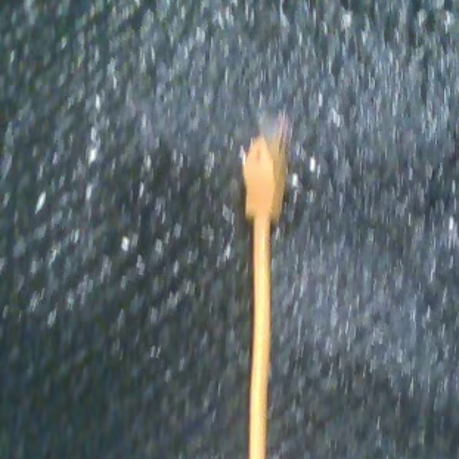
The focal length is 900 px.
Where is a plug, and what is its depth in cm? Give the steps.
Position in the image: (264, 176)
Opposite edges: (260, 219), (268, 124)
Apparent size = √((268 − 260)² + (219 − 124)²) = 95 px
Real size ≈ 3.6 cm
Distance = focal length × real size / apparent size = 900 × 3.6 / 95 = 34.1 cm
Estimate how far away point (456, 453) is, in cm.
34.0
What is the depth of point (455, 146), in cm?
34.1
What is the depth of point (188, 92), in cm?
34.0
